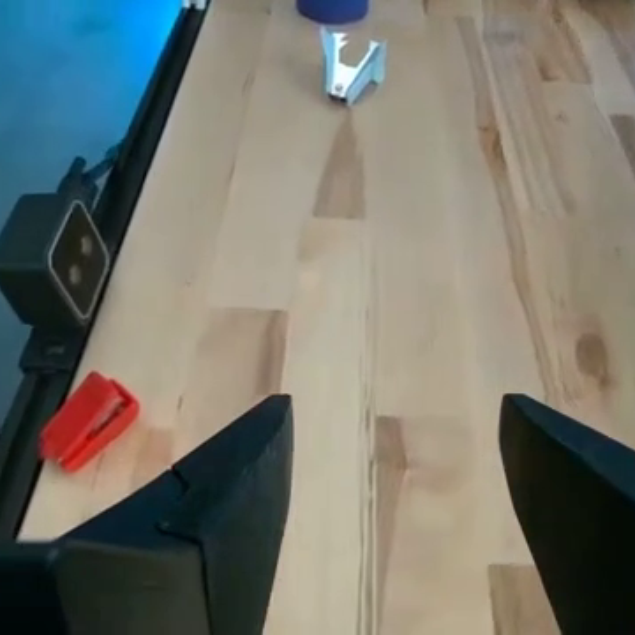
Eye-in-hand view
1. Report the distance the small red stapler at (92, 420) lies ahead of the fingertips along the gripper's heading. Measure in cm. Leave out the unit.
10.6
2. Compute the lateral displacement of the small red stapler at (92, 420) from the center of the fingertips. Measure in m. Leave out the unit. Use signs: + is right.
-0.116
